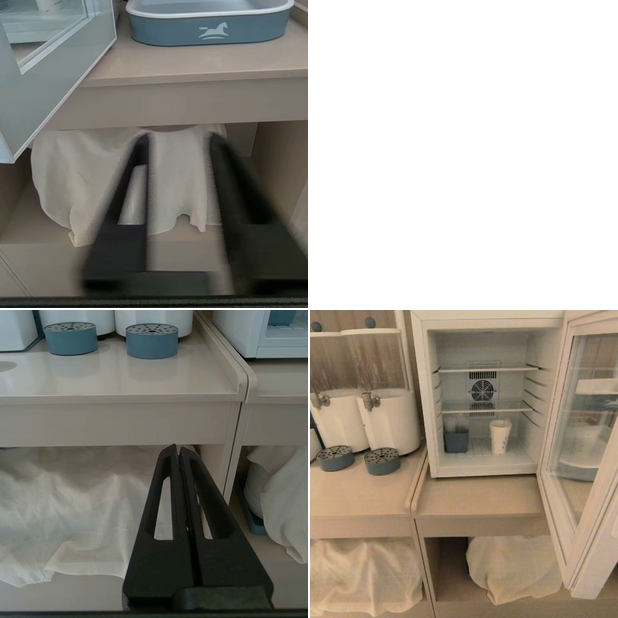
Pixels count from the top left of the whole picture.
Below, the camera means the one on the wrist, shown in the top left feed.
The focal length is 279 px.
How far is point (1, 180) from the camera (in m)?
0.838
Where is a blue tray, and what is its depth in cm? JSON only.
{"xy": [210, 21], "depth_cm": 52.9}
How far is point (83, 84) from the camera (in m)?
0.468
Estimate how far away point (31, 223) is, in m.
0.850
